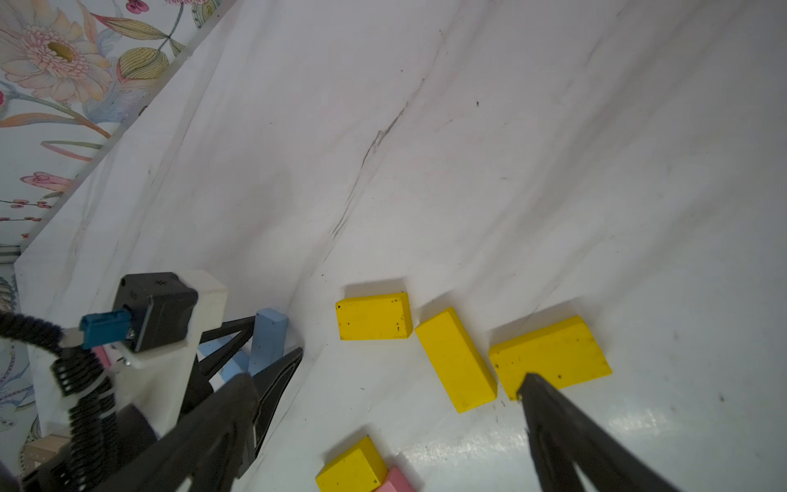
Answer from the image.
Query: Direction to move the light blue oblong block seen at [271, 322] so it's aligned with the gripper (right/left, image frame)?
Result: right
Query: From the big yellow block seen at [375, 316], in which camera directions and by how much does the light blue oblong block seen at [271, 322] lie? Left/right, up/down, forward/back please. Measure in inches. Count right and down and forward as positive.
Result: (-3.9, 0.6, 1.6)
